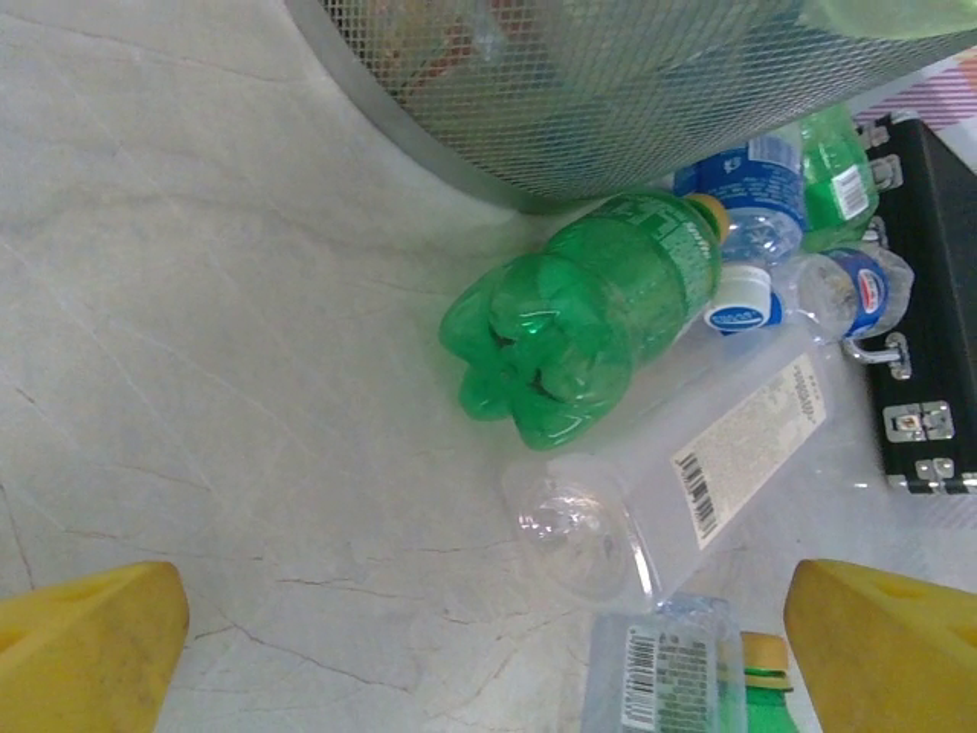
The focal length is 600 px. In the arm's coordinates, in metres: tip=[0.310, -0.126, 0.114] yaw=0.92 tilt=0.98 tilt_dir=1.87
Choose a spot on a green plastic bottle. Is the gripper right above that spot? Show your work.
Green plastic bottle: pixel (586, 313)
Spot straight below the gripper: (257, 575)
Error right in the picture: about 0.073 m
Error up in the picture: about 0.076 m
Picture right, in the arm's axes = (cos(yaw), sin(yaw)) = (cos(0.92), sin(0.92)) = (0.606, 0.796)
Picture up, in the arm's axes = (-sin(yaw), cos(yaw)) = (-0.796, 0.606)
Move = error right * picture right + error up * picture up = 0.073 * (0.606, 0.796) + 0.076 * (-0.796, 0.606) = (-0.016, 0.104) m
New position = tip + move = (0.310, -0.126) + (-0.016, 0.104) = (0.294, -0.022) m
Length of the move = sqrt((-0.016)^2 + 0.104^2) = 0.105 m
Lined up (within 0.02 m)? 0.105 >= 0.02, so no
